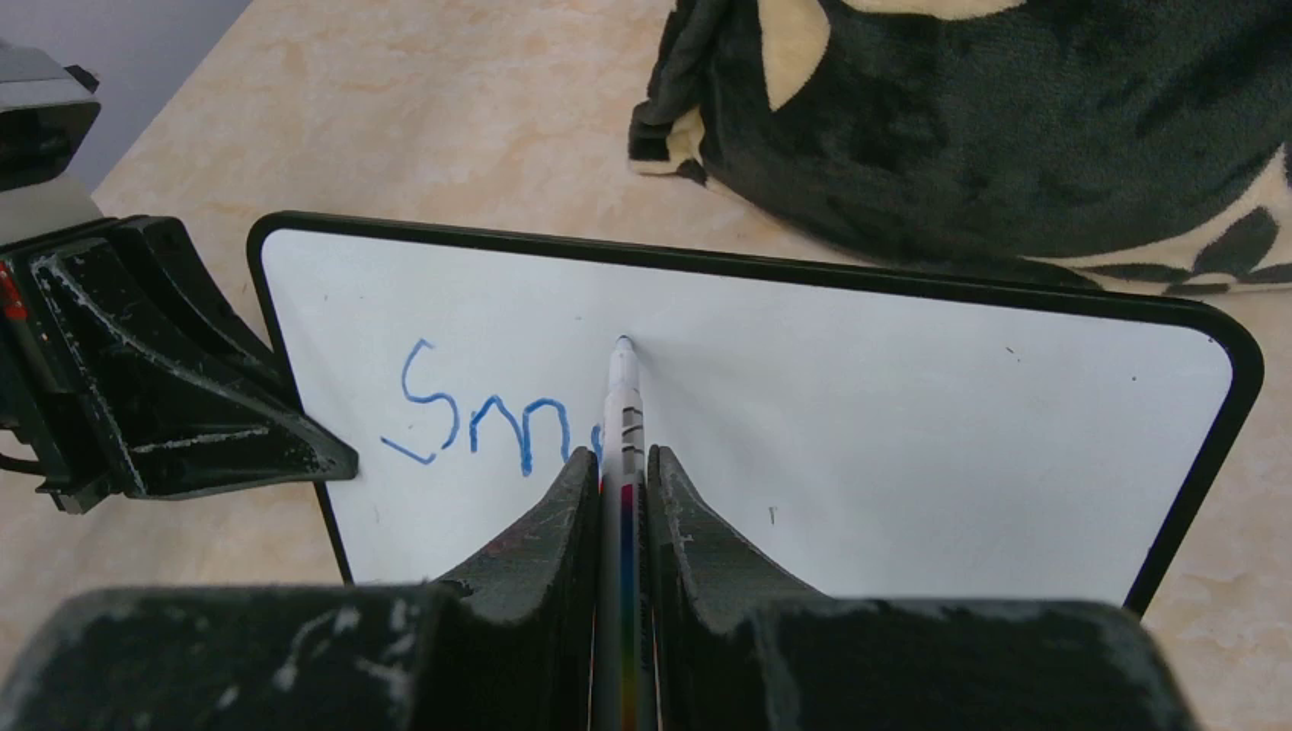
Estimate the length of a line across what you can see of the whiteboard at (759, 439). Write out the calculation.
Physical size ≈ 29.3 cm
Endpoints: (299, 395), (1205, 483)
Size in the image = √((1205 − 299)² + (483 − 395)²) = 910 px
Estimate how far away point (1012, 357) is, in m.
0.169
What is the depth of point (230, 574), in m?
0.378
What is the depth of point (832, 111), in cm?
30.7
